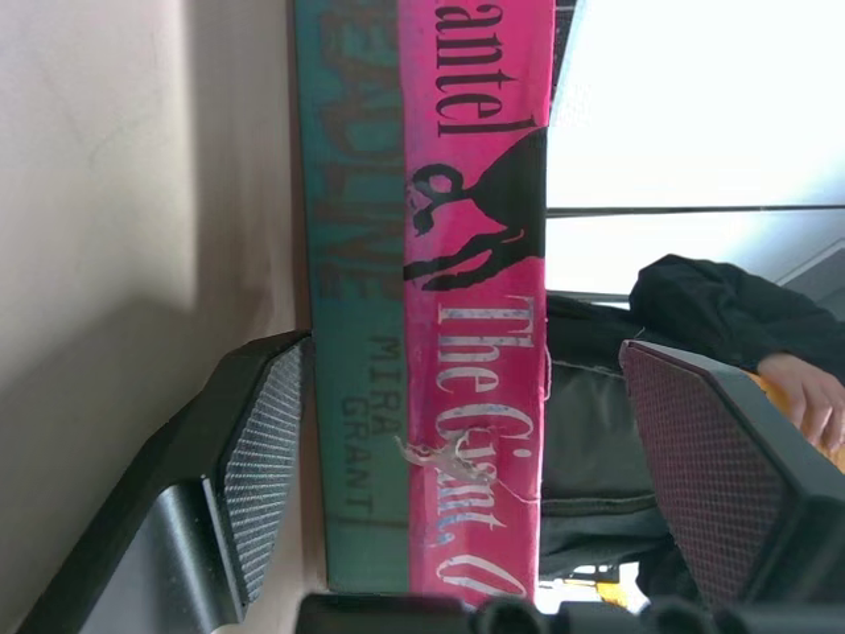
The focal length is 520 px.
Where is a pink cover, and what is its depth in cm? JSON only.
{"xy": [477, 58], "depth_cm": 10.4}
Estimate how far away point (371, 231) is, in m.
0.12
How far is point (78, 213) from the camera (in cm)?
6.3
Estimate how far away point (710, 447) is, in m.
0.07
